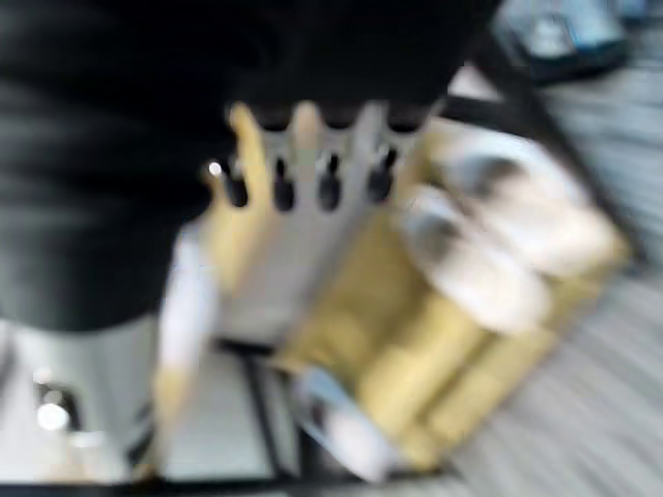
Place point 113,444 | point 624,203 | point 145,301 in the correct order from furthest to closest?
1. point 624,203
2. point 113,444
3. point 145,301

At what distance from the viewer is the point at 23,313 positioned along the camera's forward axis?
0.091 meters

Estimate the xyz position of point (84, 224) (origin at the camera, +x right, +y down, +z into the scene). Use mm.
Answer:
(-52, -9, 74)

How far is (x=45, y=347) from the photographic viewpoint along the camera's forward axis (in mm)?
102

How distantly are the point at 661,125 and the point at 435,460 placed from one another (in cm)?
79.5

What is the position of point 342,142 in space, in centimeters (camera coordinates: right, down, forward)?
(1.0, -4.7, 12.7)

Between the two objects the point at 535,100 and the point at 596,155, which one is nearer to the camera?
the point at 535,100

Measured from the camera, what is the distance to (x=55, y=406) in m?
0.125

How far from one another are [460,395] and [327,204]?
0.642 metres

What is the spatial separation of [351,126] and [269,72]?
0.196 ft

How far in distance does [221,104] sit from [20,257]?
0.061 m

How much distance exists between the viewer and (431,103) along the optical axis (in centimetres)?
8.5

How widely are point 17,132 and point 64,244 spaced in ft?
0.085

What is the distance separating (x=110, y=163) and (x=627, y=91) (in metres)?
0.940

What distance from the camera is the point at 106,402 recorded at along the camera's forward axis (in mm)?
132

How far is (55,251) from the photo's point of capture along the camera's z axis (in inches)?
3.05

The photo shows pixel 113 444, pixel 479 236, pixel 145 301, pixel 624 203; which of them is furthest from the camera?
pixel 624 203

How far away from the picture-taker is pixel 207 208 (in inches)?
3.45

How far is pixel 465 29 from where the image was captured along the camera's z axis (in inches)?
2.73

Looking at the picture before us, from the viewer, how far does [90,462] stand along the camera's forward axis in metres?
0.165

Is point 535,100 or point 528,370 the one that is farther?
point 528,370

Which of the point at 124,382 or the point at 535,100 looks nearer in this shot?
the point at 124,382

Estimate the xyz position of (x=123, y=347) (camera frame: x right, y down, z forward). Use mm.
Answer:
(-67, 29, 115)
